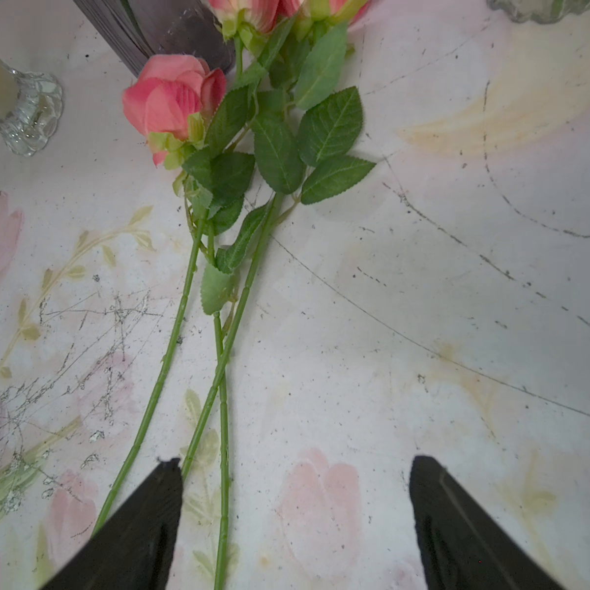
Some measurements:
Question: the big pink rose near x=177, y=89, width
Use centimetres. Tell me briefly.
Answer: Probably around 4.6 centimeters.

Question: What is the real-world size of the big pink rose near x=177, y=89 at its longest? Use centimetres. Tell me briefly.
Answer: Around 6.6 centimeters, longest side.

